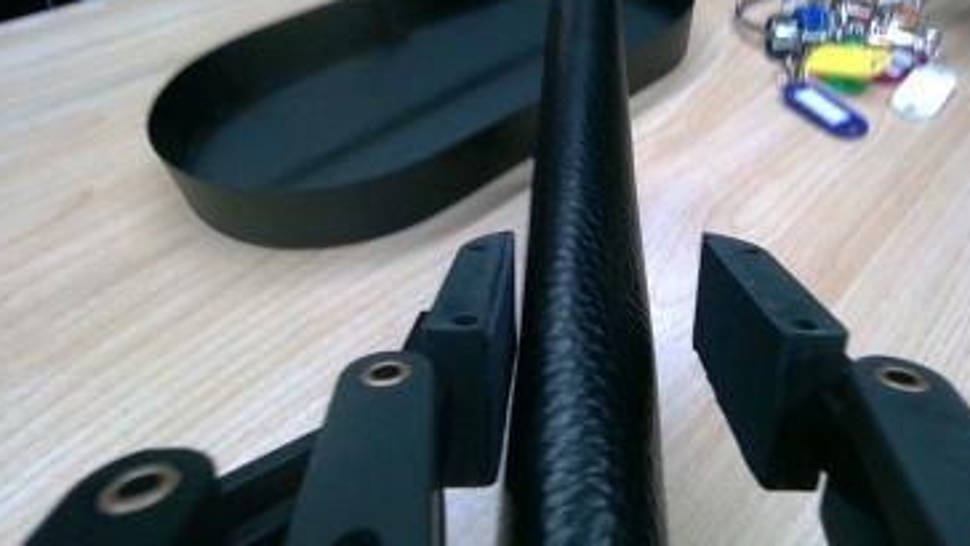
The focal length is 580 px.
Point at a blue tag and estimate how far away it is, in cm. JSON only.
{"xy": [819, 107], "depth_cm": 28.2}
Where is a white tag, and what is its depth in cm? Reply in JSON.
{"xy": [926, 89], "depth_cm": 29.3}
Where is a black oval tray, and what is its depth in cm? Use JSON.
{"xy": [350, 118], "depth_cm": 29.2}
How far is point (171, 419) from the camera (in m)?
0.18
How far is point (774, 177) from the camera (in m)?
0.25
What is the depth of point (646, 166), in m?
0.26
